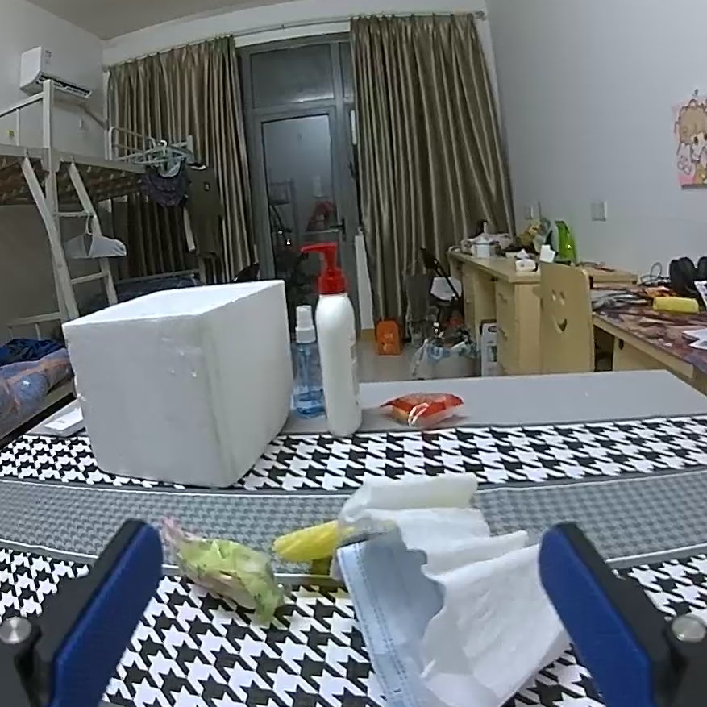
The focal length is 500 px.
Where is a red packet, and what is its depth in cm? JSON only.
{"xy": [423, 408], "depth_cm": 51.9}
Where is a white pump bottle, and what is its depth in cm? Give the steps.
Pixel: (337, 343)
Edge pixels: (324, 243), (350, 433)
Size in the image = sqrt((350 - 324)**2 + (433 - 243)**2) = 192 px
Actual size ~ 19.7 cm
Depth = focal length * actual size / size in the image = 500 * 19.7 / 192 = 51.3 cm
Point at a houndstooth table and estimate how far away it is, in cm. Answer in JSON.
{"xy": [551, 444], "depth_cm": 45.6}
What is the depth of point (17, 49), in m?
2.271
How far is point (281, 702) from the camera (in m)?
0.209
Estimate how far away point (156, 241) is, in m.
3.853
